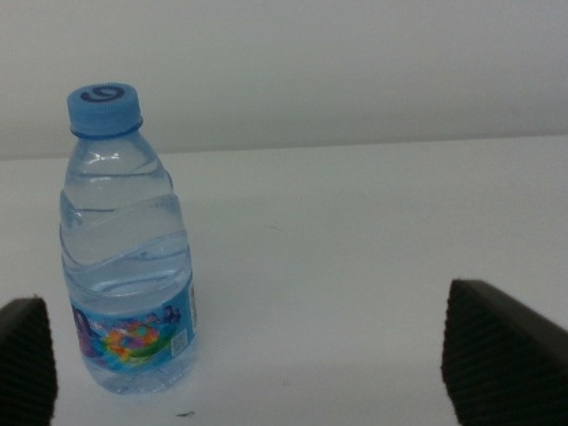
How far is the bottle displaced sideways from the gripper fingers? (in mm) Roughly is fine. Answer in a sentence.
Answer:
Centering the tool tip on the bottle calls for a sideways translation of 53 millimetres left.
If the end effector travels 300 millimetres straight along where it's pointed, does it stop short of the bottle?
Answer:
No
